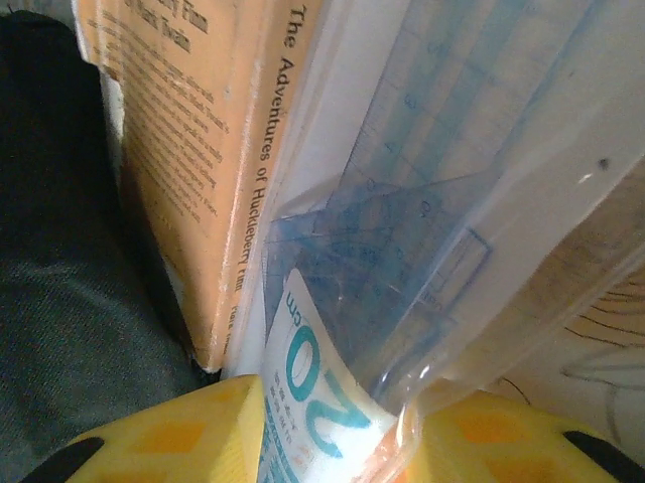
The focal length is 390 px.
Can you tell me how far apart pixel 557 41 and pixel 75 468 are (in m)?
0.10

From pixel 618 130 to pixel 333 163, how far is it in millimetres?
65

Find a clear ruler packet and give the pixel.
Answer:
[424,201]

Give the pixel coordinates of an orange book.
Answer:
(190,152)

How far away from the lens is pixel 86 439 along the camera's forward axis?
63mm

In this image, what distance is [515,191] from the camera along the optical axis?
0.241ft

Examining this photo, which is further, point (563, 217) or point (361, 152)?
point (361, 152)

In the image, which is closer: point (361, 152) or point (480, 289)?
point (480, 289)

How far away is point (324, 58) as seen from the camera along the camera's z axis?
10.1 cm

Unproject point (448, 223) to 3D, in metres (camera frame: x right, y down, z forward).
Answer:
(0.026, -0.004, 0.082)

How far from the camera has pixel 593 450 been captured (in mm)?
58

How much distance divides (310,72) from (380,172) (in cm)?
3.4

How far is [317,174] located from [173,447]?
77 mm

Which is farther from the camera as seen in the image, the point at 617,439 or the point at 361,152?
the point at 361,152

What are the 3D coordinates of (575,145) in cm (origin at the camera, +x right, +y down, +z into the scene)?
(4.2, -1.6, 6.5)

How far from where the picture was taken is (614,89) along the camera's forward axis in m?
0.06

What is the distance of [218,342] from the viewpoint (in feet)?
0.55

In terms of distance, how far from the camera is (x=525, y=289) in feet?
0.26

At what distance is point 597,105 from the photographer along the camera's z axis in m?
0.06
